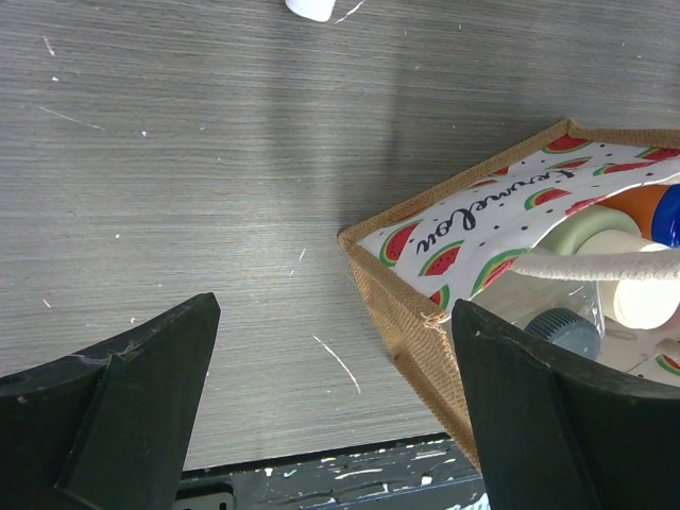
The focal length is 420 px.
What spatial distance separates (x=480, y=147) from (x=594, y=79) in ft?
0.377

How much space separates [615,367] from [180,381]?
12.12 inches

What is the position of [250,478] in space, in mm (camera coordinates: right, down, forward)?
(-84, 208, 389)

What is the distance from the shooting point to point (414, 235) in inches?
10.92

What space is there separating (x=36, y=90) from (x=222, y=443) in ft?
0.992

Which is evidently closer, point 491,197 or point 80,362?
point 80,362

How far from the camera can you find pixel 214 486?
0.379 m

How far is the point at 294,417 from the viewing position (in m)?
0.380

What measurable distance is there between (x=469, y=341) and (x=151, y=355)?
0.092 meters

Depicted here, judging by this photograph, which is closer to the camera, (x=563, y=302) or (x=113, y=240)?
(x=563, y=302)

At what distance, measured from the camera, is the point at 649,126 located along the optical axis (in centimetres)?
37.6

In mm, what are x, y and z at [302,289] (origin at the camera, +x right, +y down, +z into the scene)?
(-31, 26, 339)

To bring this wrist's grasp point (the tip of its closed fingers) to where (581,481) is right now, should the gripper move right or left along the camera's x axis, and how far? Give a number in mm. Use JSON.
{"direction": "right", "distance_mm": 45}

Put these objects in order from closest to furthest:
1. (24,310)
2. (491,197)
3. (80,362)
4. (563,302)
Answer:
(80,362), (563,302), (491,197), (24,310)

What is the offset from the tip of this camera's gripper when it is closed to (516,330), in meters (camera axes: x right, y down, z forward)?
(0.049, 0.003, -0.039)

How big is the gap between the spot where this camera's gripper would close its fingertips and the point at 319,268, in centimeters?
18.8

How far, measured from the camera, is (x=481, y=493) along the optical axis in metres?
0.480

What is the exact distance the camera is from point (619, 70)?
349 millimetres

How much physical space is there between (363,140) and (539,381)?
9.97 inches

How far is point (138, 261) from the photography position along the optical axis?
0.298 m

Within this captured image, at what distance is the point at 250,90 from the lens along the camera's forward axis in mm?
280

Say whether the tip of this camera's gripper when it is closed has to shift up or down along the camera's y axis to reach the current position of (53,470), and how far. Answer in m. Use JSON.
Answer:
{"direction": "down", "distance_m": 0.017}

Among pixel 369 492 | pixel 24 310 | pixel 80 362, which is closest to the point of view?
pixel 80 362

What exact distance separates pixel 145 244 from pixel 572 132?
1.124ft

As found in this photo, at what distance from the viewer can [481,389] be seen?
0.120 meters

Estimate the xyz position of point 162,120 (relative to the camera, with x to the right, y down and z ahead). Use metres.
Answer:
(-0.117, -0.090, 0.272)

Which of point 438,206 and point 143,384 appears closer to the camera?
point 143,384
